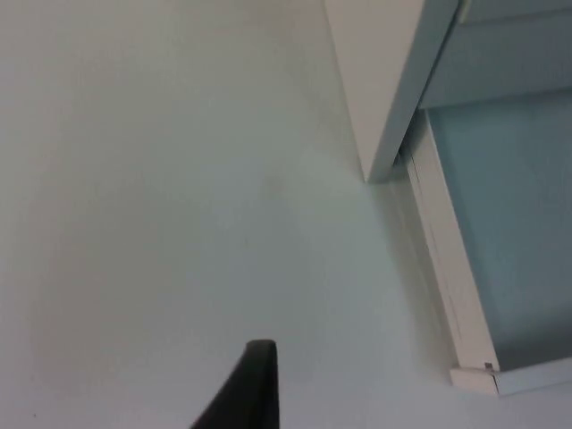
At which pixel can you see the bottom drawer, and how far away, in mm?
(451,269), 345 mm

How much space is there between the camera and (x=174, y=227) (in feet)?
1.285

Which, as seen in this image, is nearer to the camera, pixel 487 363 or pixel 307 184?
pixel 487 363

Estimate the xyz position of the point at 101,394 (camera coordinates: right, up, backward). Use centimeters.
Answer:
(-12.0, -10.9, -35.3)

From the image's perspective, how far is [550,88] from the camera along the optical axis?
0.316 metres

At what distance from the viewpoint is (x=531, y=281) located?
37.6 cm

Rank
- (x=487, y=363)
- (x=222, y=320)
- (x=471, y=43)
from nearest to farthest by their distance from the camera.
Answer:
(x=471, y=43)
(x=487, y=363)
(x=222, y=320)

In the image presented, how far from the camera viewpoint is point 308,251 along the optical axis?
38.5 centimetres

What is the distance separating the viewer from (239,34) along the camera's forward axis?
0.449m

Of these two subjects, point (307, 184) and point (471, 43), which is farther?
point (307, 184)

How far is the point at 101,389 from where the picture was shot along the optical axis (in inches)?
13.94

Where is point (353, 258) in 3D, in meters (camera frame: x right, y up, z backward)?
(0.045, -0.024, -0.384)

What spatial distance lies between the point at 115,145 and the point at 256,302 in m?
0.161

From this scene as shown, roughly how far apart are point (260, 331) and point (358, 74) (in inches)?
7.24

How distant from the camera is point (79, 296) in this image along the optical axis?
37.5 cm

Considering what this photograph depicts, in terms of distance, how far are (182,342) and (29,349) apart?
0.327 ft

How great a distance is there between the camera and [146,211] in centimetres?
39.6

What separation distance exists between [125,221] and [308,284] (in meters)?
0.139
